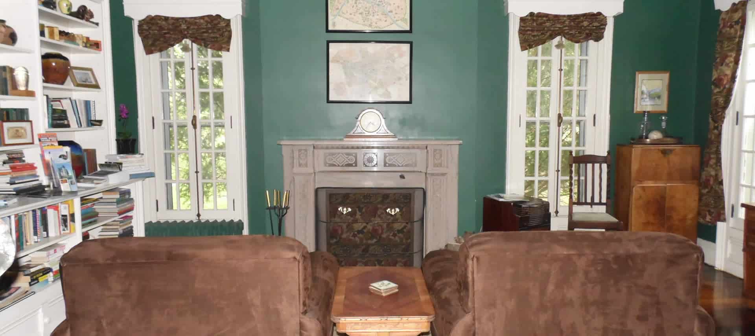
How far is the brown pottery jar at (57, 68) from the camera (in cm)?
316.6
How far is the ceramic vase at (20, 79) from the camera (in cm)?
277.9
